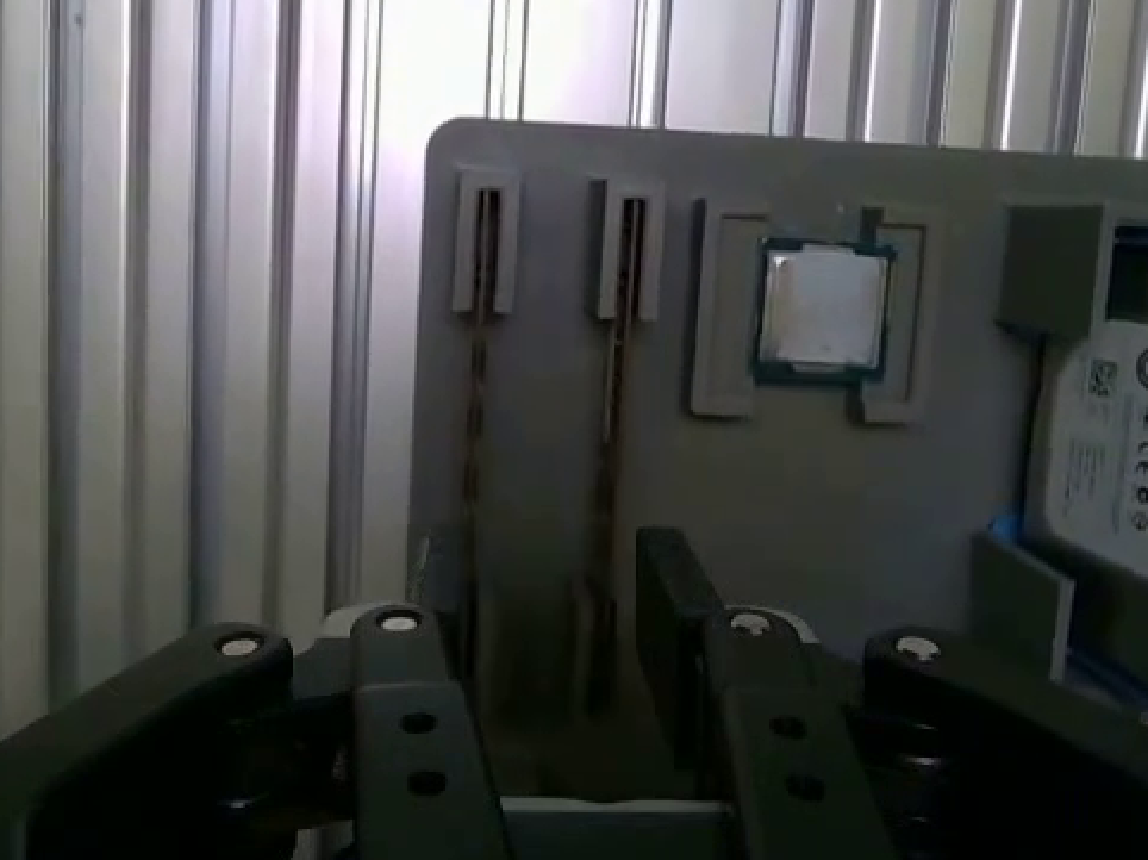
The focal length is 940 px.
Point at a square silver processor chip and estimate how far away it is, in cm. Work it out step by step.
Position in the image: (825, 289)
Edges: (818, 372), (828, 246)
Size in the image = √((828 − 818)² + (372 − 246)²) = 126 px
Physical size ≈ 3.3 cm
Distance from the camera = focal length × physical size ÷ size in the image = 940 × 3.3 ÷ 126 = 24.6 cm
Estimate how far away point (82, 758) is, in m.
0.084
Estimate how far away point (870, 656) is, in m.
0.111
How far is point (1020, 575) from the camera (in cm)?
24.3
